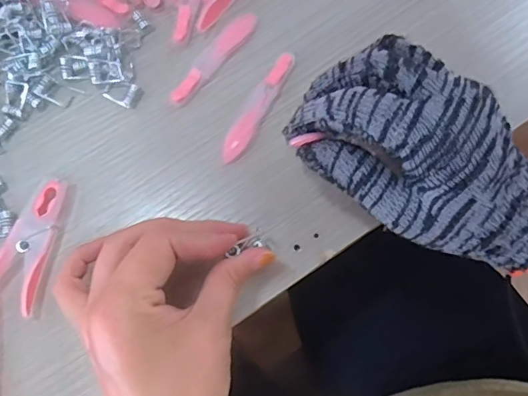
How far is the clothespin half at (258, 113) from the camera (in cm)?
30.1
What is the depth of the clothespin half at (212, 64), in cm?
30.8
